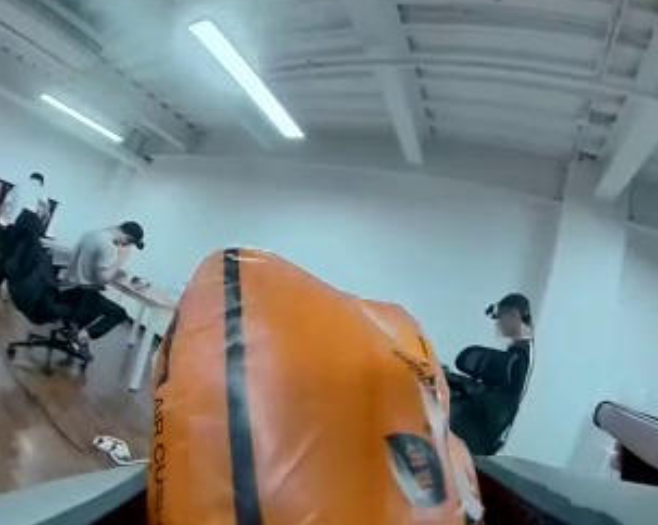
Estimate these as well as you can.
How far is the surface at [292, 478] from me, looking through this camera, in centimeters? 7.5 cm
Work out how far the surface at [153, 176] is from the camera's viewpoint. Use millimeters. 4366 mm
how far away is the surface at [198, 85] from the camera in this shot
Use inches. 123.3 in
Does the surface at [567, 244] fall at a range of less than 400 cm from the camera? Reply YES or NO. YES
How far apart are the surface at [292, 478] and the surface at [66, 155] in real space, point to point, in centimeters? 560.0 cm
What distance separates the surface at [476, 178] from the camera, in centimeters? 262.1 cm
